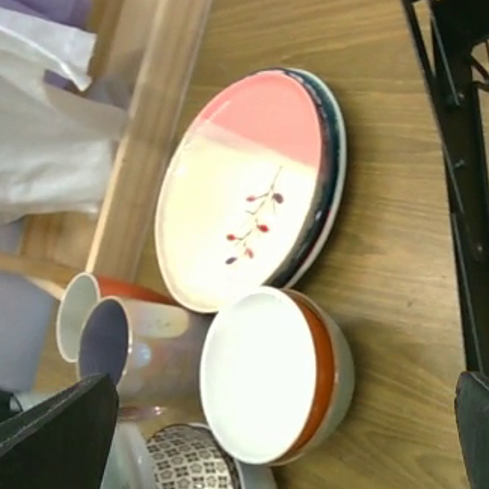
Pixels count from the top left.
jaw tip to the bowl located at [264, 367] distance: 0.268 m.
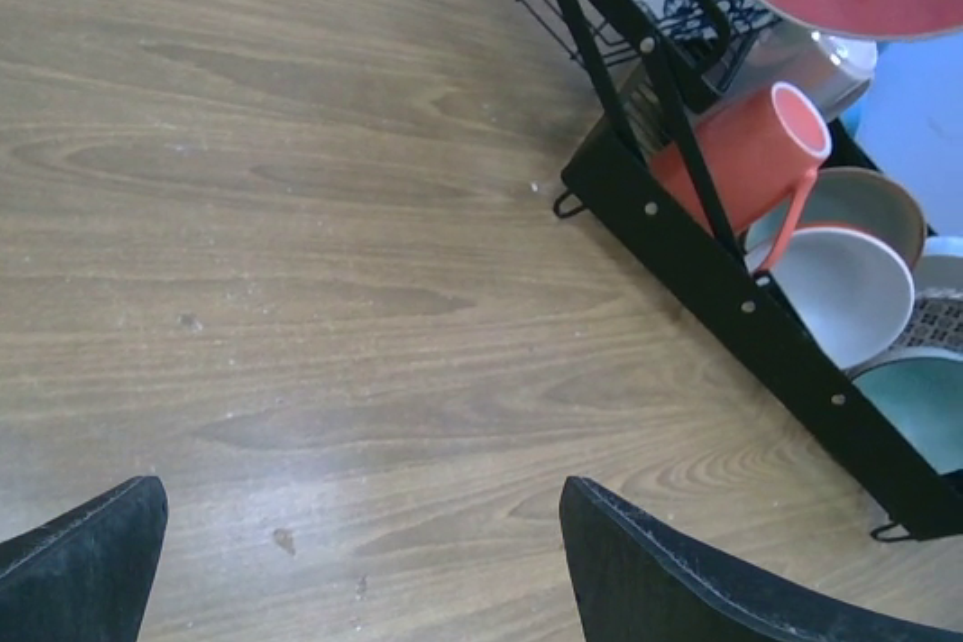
jaw tip to the orange mug distance: 0.416 m.
